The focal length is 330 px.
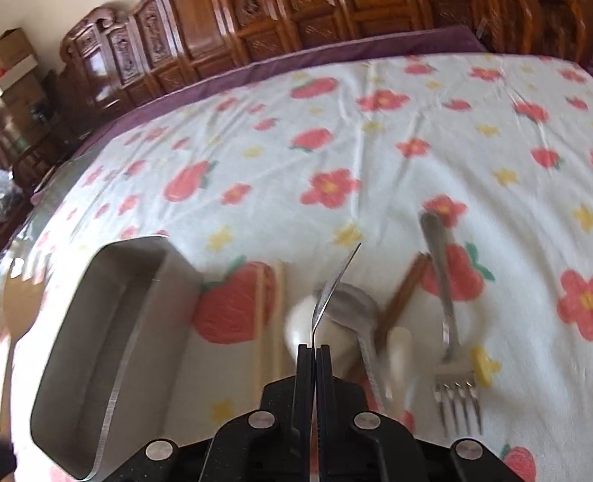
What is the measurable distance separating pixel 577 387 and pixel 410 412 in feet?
0.36

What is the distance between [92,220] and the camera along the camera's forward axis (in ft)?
1.55

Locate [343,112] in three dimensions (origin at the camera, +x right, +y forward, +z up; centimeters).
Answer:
(5.9, 40.2, 17.0)

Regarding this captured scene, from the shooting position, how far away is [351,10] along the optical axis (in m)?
0.93

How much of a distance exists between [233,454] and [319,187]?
0.901ft

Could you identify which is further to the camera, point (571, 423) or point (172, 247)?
point (172, 247)

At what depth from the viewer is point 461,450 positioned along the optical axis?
0.191ft

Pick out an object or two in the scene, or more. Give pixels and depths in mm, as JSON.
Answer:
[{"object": "tray", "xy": [103, 342], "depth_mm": 278}, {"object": "metal spoon", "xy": [334, 289], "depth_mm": 214}, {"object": "metal fork", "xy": [447, 310], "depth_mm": 193}, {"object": "flowered white cloth", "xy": [421, 141], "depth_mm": 315}]

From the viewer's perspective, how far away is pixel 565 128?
265 mm

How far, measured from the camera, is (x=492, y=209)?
9.11 inches

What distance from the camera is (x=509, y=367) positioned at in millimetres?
154

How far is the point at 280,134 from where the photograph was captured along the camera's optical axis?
411 mm

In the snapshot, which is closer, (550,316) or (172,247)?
(550,316)

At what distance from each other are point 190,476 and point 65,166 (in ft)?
3.74

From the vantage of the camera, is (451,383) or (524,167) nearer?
(451,383)

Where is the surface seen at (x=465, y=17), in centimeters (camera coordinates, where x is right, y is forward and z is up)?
(55.3, 80.7, 78.5)

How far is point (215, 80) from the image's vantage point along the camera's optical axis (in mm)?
1133

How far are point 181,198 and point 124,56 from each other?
1422mm
